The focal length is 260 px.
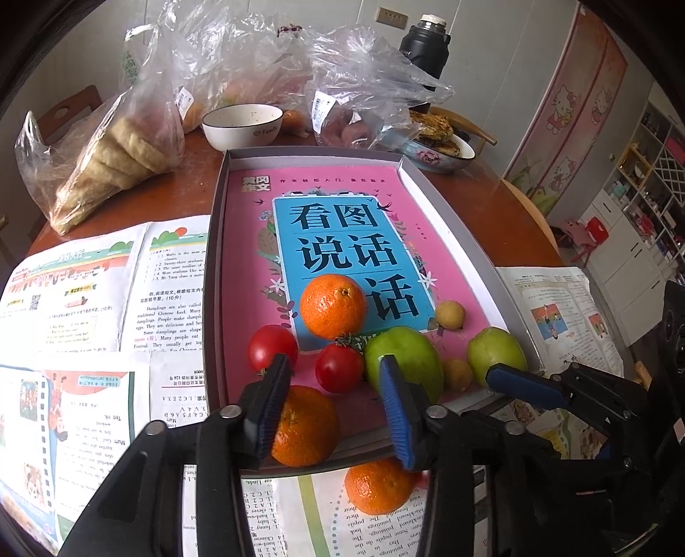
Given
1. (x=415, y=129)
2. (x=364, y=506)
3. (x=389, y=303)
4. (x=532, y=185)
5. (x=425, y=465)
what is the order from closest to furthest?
(x=425, y=465) < (x=364, y=506) < (x=389, y=303) < (x=415, y=129) < (x=532, y=185)

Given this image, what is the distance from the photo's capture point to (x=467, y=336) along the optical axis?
197 millimetres

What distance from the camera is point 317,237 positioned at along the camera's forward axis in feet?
0.754

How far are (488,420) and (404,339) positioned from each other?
0.242 feet

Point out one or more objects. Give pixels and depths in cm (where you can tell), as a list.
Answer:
- glossy red tomato (339,367): 13.8 cm
- large green fruit (405,364)
- orange (333,305): 14.8 cm
- table (492,202): 38.5 cm
- tray (216,274): 17.8 cm

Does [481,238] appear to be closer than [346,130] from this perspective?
Yes

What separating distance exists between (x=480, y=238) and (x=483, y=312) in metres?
0.135

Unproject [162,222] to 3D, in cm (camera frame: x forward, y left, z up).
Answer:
(22.5, 18.3, 7.4)

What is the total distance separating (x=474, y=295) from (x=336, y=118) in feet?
0.951

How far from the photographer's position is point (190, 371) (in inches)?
6.00

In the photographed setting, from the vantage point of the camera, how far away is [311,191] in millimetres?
271

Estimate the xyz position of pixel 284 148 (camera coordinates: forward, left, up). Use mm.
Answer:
(271, 61, 167)

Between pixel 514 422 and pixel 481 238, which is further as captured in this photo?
pixel 481 238

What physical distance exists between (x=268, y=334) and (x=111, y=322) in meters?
0.146

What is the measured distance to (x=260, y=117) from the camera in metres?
0.331

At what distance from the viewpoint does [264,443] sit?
0.232 feet

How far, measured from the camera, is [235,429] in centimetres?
7.1

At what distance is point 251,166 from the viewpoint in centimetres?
27.3
